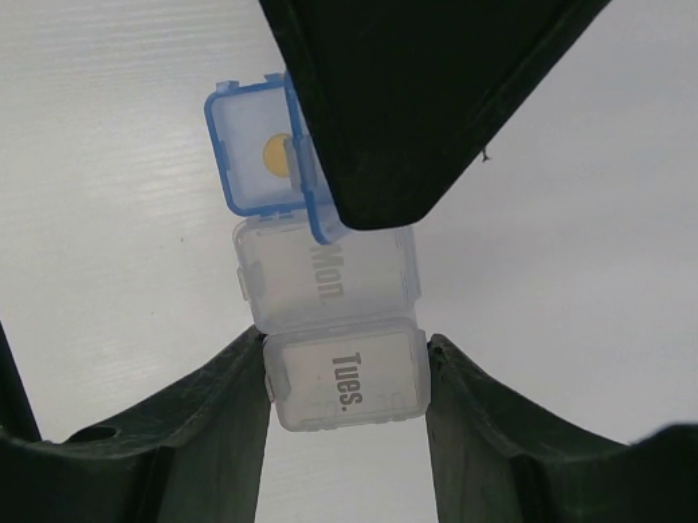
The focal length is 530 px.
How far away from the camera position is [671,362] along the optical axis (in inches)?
14.65

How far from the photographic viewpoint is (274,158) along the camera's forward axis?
114 mm

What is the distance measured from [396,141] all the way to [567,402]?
351 mm

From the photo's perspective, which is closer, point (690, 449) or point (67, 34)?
point (690, 449)

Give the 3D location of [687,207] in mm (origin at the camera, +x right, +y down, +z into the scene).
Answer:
(227, -36, 347)

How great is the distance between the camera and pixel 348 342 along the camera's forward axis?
0.12 metres

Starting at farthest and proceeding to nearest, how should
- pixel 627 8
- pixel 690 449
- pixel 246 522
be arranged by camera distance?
pixel 627 8 → pixel 246 522 → pixel 690 449

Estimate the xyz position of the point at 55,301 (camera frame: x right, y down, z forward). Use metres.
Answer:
(-0.170, 0.023, 0.305)

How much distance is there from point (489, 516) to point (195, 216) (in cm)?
26.8

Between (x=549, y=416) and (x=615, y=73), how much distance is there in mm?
304

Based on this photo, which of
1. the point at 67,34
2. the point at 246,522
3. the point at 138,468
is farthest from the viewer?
the point at 67,34

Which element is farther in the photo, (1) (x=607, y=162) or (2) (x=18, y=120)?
(1) (x=607, y=162)

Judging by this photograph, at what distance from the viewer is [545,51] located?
0.199 feet

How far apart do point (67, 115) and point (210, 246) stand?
0.10m

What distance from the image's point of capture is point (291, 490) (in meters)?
0.35

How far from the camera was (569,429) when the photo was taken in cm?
7.8

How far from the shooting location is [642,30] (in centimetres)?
31.7

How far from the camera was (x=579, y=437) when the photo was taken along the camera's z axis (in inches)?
2.86

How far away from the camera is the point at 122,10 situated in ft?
0.91

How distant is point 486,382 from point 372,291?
3.8 cm

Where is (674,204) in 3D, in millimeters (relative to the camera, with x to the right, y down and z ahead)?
(217, -38, 345)

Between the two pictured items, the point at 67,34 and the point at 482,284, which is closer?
the point at 67,34
